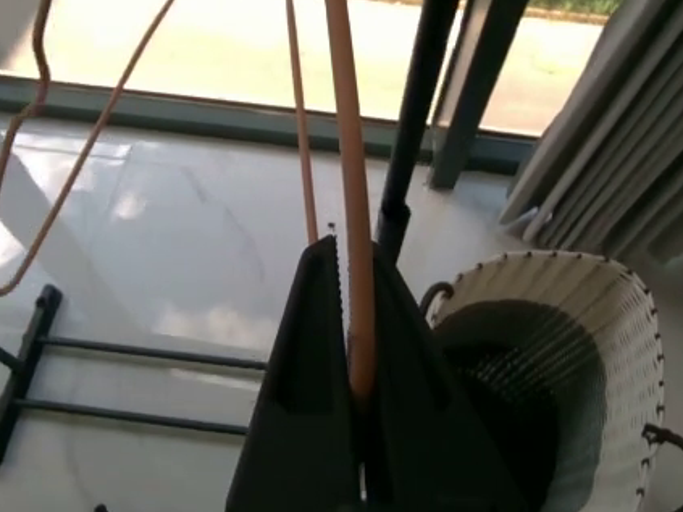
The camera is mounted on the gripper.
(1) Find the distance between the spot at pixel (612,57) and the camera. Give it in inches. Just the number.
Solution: 37
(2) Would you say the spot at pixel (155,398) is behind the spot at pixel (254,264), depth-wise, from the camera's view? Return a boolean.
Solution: False
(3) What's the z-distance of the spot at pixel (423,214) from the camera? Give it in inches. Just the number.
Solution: 55
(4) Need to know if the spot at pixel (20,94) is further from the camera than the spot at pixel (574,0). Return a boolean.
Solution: True
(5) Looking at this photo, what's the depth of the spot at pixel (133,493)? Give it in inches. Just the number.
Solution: 40
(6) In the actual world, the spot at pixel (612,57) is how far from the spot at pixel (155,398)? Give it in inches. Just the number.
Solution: 43
